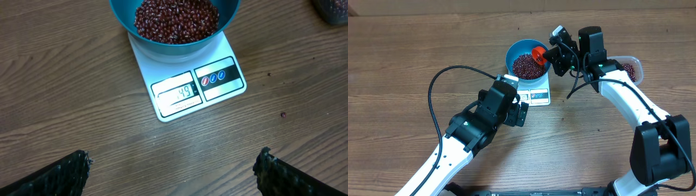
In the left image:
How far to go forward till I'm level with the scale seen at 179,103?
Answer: 173 mm
